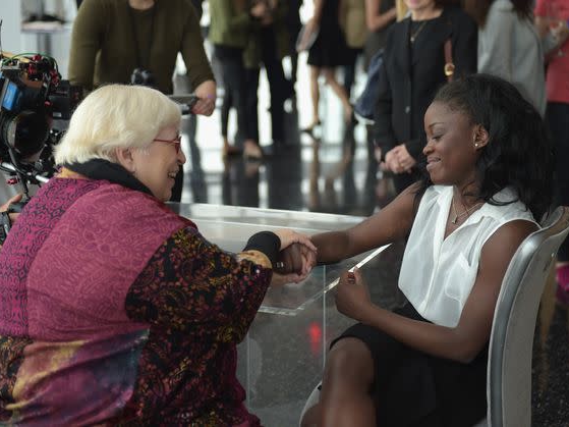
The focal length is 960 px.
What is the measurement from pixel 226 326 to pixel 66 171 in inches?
16.3

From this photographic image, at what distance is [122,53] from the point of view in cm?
359

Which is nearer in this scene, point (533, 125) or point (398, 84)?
point (533, 125)

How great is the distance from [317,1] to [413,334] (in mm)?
6216

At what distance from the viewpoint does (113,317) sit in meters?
1.62

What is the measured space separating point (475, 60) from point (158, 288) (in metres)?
2.14

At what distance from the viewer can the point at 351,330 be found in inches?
79.1

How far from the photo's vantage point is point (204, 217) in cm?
279

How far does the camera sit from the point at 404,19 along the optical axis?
350 centimetres

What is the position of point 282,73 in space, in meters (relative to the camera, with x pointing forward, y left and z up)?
(7.48, 0.02, 1.09)

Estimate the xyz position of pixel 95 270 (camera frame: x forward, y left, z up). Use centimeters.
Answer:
(160, 32, -9)

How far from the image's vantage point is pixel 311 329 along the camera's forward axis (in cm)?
304

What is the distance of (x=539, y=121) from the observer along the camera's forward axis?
1973mm

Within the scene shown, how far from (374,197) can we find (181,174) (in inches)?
99.6

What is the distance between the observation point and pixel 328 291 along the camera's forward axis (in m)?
2.31

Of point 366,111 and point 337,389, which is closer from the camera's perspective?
point 337,389

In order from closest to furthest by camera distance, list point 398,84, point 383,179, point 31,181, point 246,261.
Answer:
point 246,261 → point 31,181 → point 398,84 → point 383,179

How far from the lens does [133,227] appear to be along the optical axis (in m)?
1.62

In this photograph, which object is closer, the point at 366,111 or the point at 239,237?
the point at 239,237

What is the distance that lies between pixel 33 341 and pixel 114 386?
17cm

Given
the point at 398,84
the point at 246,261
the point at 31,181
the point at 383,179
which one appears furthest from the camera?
the point at 383,179

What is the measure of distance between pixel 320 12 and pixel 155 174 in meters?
6.27

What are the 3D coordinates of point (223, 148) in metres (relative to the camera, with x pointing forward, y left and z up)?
(7.42, 0.47, 0.50)
